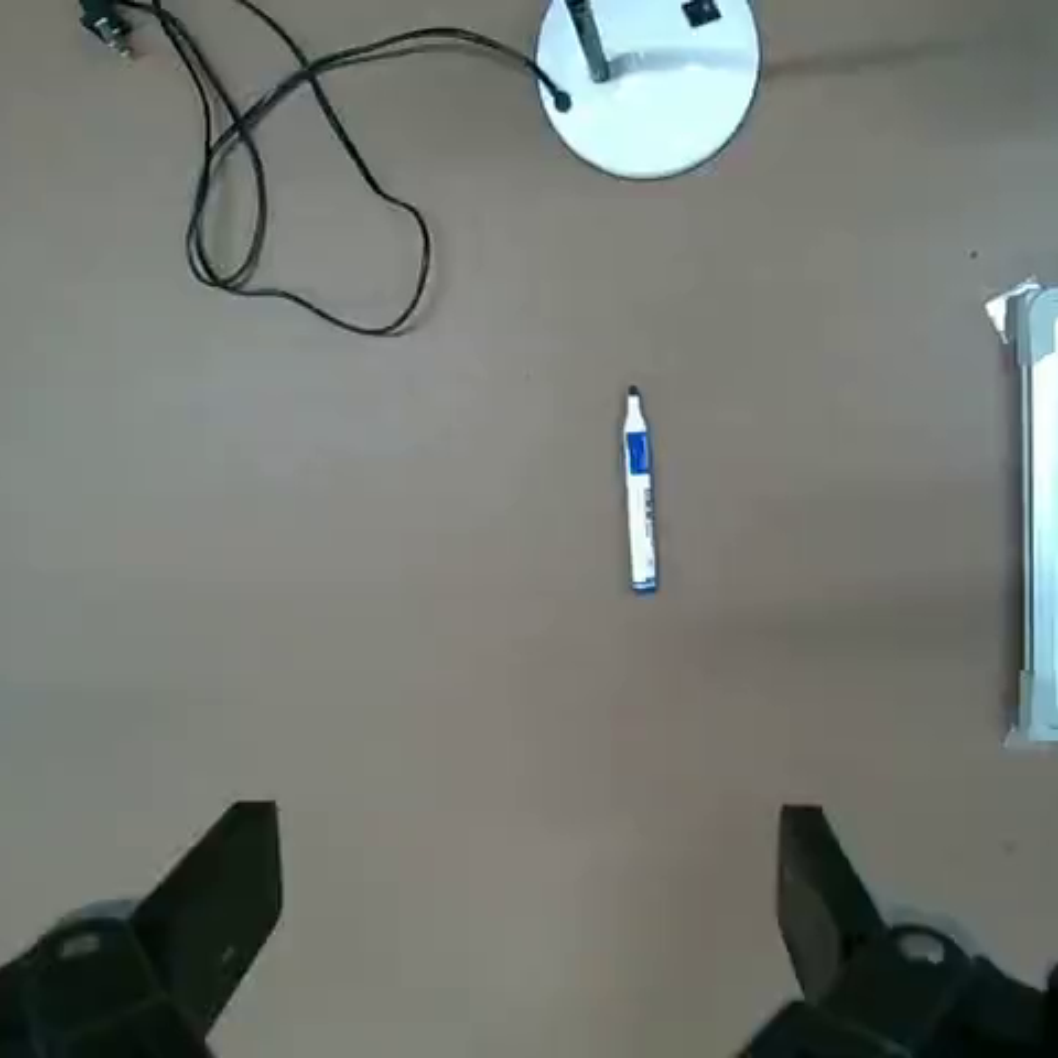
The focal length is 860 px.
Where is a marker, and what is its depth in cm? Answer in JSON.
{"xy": [642, 490], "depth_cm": 56.5}
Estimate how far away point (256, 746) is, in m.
0.609
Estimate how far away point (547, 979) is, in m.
0.618
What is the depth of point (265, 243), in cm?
56.8
